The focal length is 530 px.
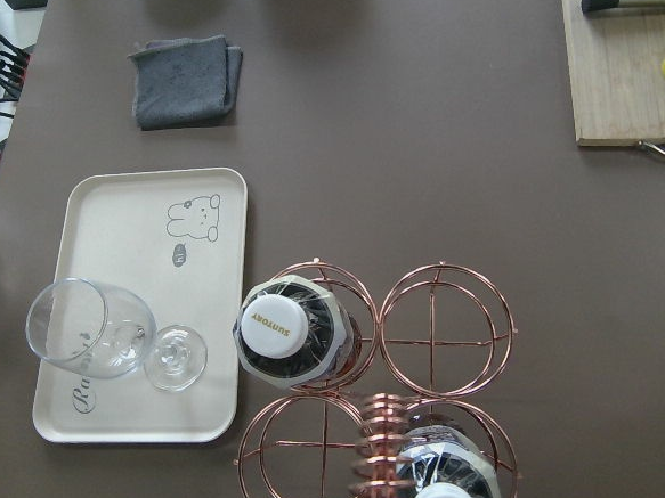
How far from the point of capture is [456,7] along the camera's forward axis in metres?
0.67

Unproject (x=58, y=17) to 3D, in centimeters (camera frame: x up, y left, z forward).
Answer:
(32.6, 38.5, 75.4)

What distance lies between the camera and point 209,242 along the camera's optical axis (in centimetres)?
60.4

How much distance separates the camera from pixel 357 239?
584mm

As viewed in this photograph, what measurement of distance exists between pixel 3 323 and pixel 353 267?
15.87 inches

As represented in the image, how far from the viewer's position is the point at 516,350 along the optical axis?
0.52 metres

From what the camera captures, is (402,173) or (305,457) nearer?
(305,457)

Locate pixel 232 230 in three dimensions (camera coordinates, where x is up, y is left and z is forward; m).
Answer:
(0.021, 0.114, 0.605)

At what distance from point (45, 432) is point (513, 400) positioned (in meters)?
0.48

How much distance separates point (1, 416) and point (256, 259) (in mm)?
321

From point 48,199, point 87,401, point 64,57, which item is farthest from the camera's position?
point 64,57

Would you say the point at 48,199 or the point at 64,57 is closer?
the point at 48,199

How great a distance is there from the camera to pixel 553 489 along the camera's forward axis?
0.47m

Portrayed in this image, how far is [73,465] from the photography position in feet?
1.77

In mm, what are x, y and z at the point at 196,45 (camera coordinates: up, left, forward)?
(263, 174, 689)

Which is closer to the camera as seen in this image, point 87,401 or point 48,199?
point 87,401

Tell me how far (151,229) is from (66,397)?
202mm

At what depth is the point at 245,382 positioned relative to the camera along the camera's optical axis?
547 mm

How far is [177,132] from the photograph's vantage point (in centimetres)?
66.2

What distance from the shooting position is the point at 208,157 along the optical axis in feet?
2.11

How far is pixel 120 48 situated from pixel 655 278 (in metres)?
0.70

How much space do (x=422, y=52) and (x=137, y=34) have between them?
15.09 inches

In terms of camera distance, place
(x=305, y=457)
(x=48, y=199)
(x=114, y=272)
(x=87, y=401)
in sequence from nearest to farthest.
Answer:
(x=305, y=457) < (x=87, y=401) < (x=114, y=272) < (x=48, y=199)
